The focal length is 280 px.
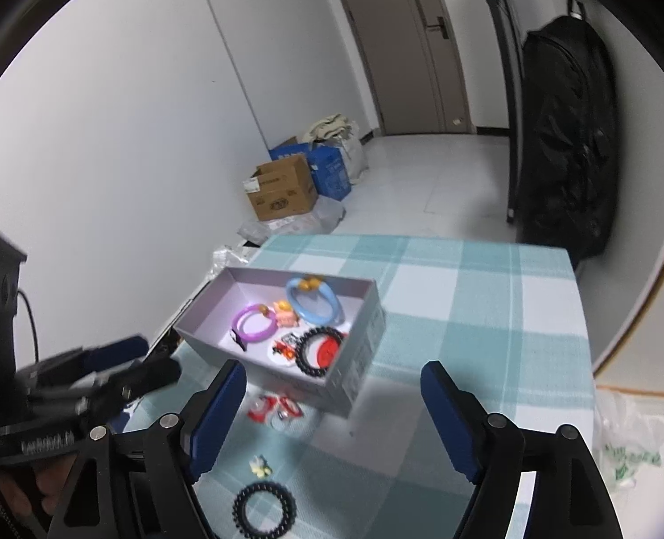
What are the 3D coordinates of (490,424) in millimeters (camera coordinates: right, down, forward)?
(50, 47, 65)

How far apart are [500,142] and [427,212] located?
1.26 m

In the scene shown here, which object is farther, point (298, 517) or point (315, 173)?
point (315, 173)

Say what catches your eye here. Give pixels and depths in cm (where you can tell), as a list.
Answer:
- light blue bangle (315, 302)
- black bag (568, 132)
- small pink charm (285, 314): 27.7 cm
- purple bangle (255, 323)
- teal checked tablecloth (483, 301): 23.9 cm
- brown cardboard box (282, 193): 112.9 cm

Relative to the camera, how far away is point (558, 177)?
293mm

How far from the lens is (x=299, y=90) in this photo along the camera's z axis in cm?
144.9

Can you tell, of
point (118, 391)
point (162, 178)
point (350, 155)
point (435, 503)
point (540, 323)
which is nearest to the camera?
point (118, 391)

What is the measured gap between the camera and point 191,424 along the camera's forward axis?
0.208ft

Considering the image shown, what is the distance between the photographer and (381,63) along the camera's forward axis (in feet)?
6.13

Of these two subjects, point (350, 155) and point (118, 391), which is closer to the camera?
point (118, 391)

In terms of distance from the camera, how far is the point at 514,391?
162mm

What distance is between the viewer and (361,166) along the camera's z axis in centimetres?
161.1

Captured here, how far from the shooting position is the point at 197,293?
1.05m

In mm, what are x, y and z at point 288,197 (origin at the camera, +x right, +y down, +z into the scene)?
(-185, -307, 1138)

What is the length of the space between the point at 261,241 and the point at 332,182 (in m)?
0.48

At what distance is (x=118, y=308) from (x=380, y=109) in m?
2.47

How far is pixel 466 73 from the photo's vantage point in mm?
1597
